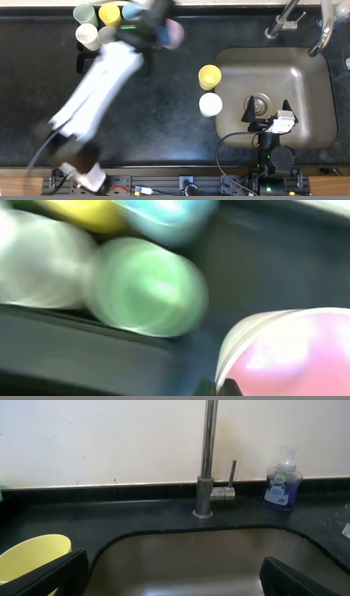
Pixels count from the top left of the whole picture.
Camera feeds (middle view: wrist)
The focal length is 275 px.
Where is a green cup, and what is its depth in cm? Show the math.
Location: (145, 287)
Opposite edges: (136, 332), (158, 246)
Apparent size = √((158 − 136)² + (332 − 246)²) = 89 px
Real size ≈ 7.9 cm
Distance = focal length × real size ÷ apparent size = 275 × 7.9 ÷ 89 = 24.4 cm
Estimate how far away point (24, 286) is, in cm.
22.8
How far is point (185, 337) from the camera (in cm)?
31.6
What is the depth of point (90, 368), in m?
0.297
